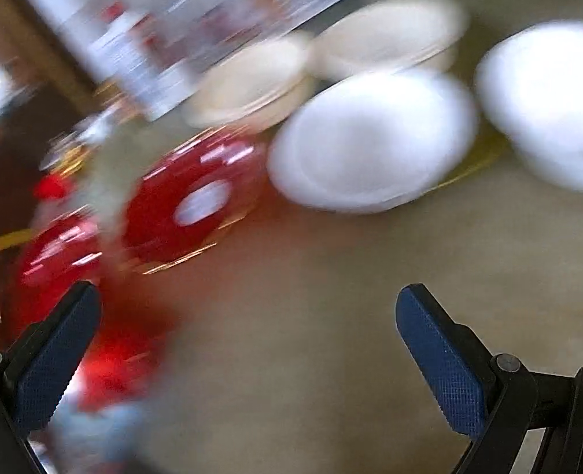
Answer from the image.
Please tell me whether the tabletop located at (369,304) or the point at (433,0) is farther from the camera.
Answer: The point at (433,0)
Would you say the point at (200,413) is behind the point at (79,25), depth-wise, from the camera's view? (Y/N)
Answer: N
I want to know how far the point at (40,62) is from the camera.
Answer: 120.2 cm
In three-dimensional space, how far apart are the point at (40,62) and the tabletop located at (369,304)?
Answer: 175.5 cm
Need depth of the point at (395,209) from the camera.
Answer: 27.8 cm
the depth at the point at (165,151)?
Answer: 47.9 cm
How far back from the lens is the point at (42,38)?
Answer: 123.7 cm
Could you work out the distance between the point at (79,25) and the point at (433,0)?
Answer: 190.5 cm
